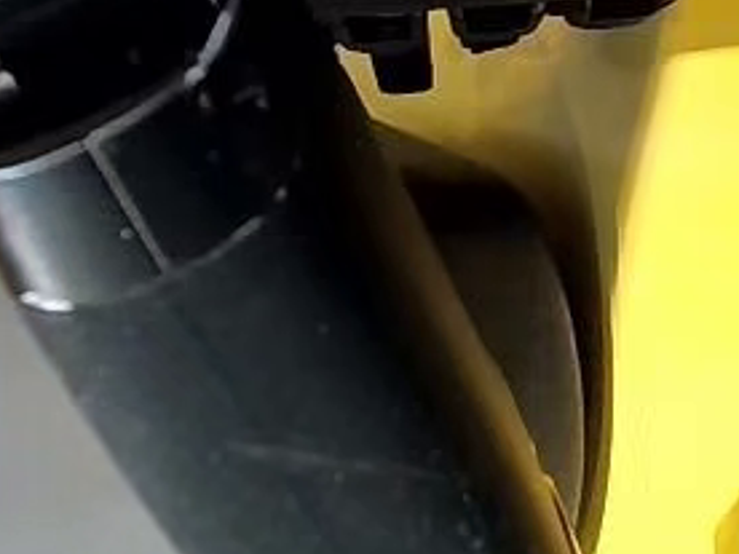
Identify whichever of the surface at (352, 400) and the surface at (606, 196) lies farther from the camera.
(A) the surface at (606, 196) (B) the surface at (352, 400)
A
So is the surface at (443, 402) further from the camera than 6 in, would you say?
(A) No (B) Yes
A
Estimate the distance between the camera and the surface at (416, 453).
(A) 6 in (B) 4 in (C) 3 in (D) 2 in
C
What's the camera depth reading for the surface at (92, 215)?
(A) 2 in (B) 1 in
A
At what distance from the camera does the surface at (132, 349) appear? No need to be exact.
2 in
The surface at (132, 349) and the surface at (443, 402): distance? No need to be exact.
1 in
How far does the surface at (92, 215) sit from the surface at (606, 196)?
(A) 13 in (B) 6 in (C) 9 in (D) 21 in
B
